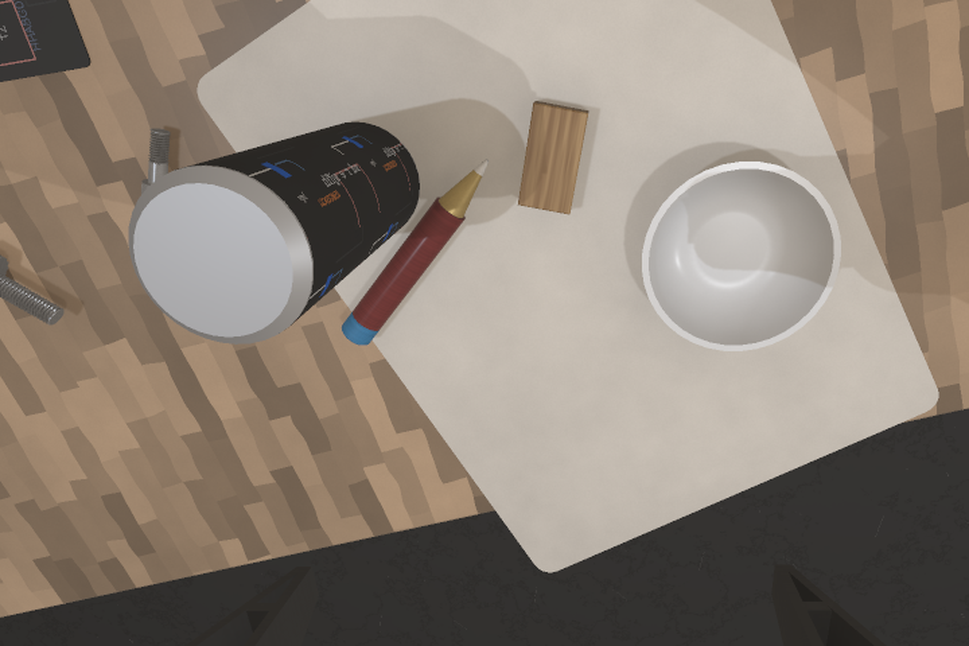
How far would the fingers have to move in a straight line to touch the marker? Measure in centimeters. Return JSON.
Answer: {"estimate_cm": 22.5}
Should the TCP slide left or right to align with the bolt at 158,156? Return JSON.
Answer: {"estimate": "left"}
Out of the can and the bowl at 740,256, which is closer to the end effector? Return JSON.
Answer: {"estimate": "can"}
